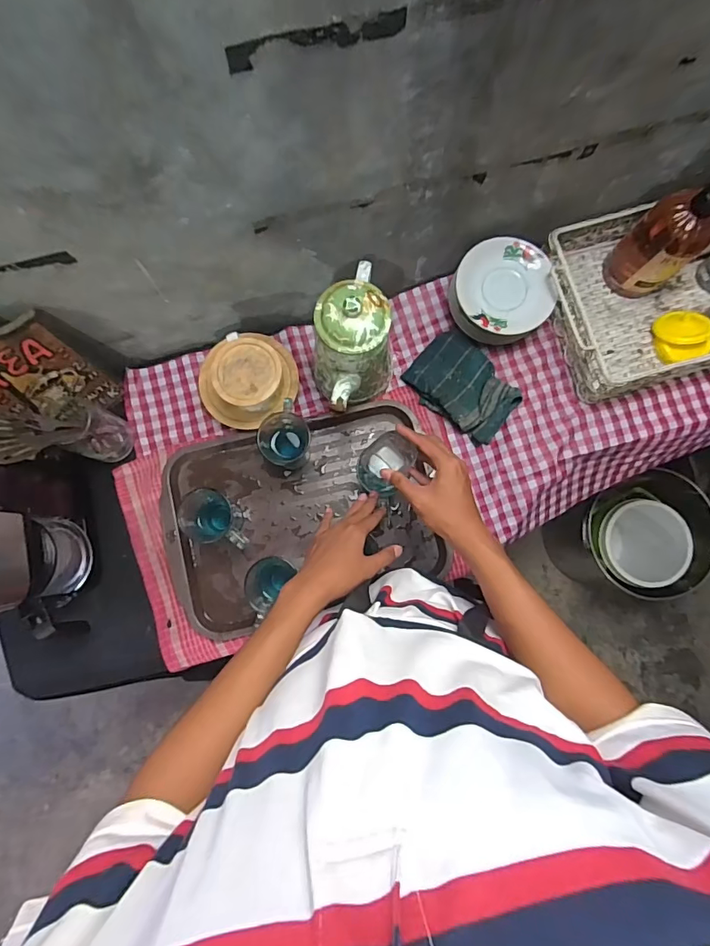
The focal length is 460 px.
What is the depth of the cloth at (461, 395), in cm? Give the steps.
Opposite edges: (419, 353), (506, 420)
Physical span ≈ 17.5 cm
Span in the image = √((506 − 419)² + (420 − 353)²) = 110 px
Depth = focal length × physical span / span in the image = 460 × 17.5 / 110 = 73.2 cm
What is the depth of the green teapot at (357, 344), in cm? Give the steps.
Opposite edges: (362, 261), (362, 404)
Physical span ≈ 20.2 cm
Span in the image = 404 − 261 = 143 px
Depth = focal length × physical span / span in the image = 460 × 20.2 / 143 = 65.0 cm
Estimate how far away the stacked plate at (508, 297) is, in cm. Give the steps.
Opposite edges: (447, 292), (556, 292)
Physical span ≈ 16.8 cm
Span in the image = 556 − 447 = 109 px
Depth = focal length × physical span / span in the image = 460 × 16.8 / 109 = 70.9 cm
